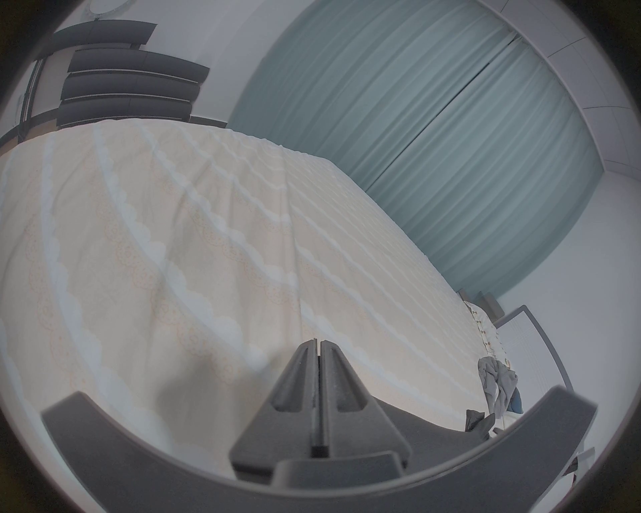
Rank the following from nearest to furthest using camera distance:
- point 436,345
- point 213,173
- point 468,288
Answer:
point 213,173
point 436,345
point 468,288

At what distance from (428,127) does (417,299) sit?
136.3 cm

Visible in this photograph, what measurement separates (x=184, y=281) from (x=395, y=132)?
1.542 metres

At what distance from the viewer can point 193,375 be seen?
7.6 centimetres

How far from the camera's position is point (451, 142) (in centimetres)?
96.7

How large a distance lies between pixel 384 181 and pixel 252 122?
4.849 ft

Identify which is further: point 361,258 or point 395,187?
point 395,187

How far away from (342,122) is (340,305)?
4.983ft

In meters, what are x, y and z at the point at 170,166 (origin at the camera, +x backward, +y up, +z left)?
(-0.164, 0.117, 0.193)

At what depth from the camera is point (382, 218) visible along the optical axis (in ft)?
2.659

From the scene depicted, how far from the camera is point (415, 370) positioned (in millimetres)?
210

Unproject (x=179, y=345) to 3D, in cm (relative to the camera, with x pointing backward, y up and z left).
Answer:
(-8.1, -5.5, 8.7)

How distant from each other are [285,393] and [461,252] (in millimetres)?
1731

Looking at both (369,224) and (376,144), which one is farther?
(376,144)

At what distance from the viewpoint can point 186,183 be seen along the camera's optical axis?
16.7 cm

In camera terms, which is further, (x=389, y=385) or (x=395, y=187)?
(x=395, y=187)

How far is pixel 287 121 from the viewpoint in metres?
1.330

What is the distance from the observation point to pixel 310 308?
17.3cm

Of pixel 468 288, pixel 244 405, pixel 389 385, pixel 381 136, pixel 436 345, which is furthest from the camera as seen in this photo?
pixel 468 288

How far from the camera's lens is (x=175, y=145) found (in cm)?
18.8

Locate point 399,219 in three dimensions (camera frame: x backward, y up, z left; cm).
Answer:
(-131.2, 30.3, -64.1)

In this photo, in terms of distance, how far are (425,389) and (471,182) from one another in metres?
1.540

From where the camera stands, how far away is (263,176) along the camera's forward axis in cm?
30.1
